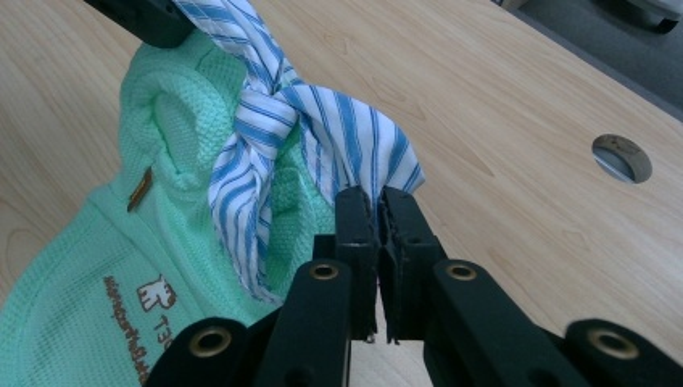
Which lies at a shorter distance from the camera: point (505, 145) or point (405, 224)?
point (405, 224)

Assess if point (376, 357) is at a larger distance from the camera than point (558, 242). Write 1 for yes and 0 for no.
0

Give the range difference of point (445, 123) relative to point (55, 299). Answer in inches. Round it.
4

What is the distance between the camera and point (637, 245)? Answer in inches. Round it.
10

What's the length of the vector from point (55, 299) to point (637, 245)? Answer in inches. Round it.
15

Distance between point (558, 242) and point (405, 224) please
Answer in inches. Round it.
9

